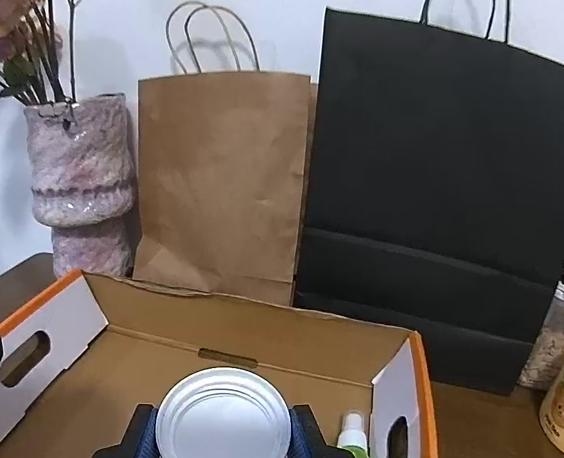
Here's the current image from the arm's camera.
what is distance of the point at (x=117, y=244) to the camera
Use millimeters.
462 mm
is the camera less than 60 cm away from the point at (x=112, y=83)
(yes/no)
yes
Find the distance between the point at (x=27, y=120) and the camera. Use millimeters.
370 mm
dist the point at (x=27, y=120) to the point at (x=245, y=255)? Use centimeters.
29.3 cm
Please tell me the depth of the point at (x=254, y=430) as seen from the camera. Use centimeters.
9.9 cm
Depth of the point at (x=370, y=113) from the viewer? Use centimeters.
31.6 cm
